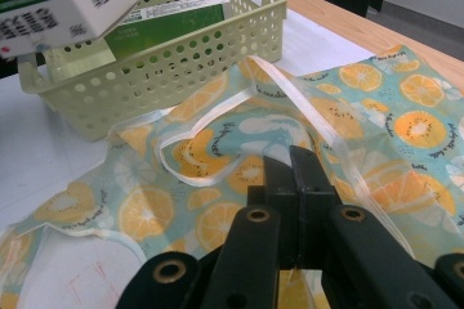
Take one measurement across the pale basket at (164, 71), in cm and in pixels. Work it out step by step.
True size ≈ 26.8 cm
Opposite edges: (46, 101), (281, 38)
Size in pixels = sqrt((281 - 46)^2 + (101 - 38)^2) = 243 px
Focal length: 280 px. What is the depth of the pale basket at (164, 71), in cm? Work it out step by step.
Distance from the camera = focal length * true size / size in pixels = 280 * 26.8 / 243 = 30.9 cm
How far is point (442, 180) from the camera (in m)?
0.245
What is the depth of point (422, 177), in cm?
25.0
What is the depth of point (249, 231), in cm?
6.6
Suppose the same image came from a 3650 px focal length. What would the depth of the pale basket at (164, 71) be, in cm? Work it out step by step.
Distance from the camera = focal length * true size / size in pixels = 3650 * 26.8 / 243 = 402.6 cm
